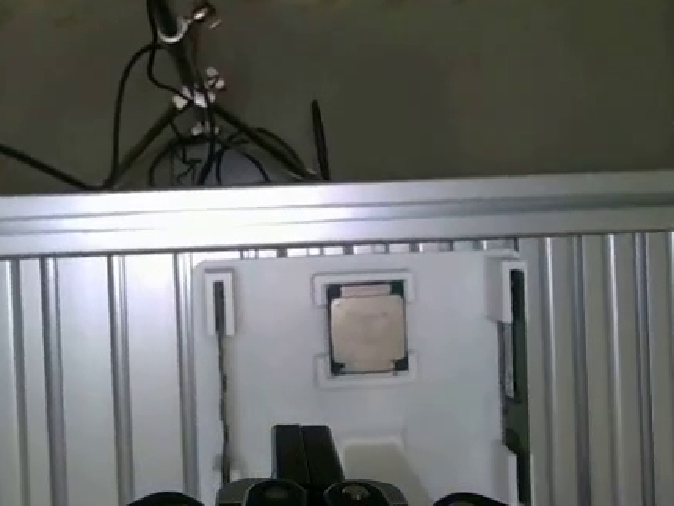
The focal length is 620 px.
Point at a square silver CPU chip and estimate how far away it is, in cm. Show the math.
Pixel: (367, 312)
Opposite edges: (365, 284), (369, 371)
Span in the image = sqrt((369 - 365)^2 + (371 - 284)^2) = 87 px
True span ≈ 4.9 cm
Distance from the camera = focal length * true span / span in the image = 620 * 4.9 / 87 = 34.9 cm
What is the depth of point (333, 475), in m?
0.122
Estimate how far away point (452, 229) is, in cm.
36.8
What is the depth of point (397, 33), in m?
1.240
